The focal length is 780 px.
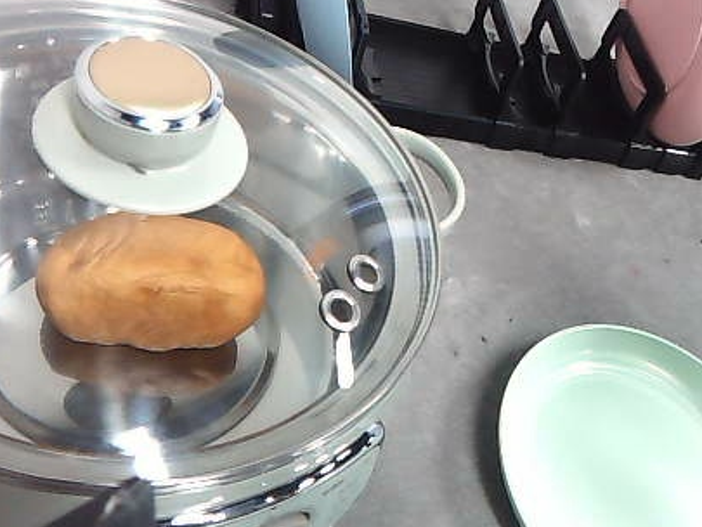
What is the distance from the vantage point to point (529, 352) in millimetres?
472

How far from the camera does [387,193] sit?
36.6 centimetres

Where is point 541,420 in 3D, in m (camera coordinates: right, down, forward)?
(0.116, 0.096, 0.468)

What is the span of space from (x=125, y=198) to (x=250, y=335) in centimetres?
13.7

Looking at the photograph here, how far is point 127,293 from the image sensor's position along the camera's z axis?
0.345 metres

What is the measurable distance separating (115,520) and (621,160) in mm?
621

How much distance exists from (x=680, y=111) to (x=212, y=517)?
19.63 inches

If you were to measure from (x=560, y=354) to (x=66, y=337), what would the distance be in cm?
28.6

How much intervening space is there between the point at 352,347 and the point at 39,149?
0.126 meters

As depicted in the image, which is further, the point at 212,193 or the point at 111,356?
the point at 111,356

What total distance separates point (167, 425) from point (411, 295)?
0.133 metres

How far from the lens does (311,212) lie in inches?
16.09

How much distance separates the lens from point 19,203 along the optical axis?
1.284 feet

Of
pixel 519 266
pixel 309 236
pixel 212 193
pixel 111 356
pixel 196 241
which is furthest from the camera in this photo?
pixel 519 266

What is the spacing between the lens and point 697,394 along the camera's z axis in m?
0.505

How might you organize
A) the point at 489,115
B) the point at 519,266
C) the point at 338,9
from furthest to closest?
the point at 489,115 > the point at 519,266 > the point at 338,9

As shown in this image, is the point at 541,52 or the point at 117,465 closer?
the point at 117,465

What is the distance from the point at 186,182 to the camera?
28.2cm

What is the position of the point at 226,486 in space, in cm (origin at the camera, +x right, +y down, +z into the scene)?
(-3.9, 7.0, 25.1)

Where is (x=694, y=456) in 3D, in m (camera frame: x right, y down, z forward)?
(0.219, 0.123, 0.478)

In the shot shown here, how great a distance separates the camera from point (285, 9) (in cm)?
52.8

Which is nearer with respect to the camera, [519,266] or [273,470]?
[273,470]

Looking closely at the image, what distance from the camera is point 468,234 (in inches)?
21.92
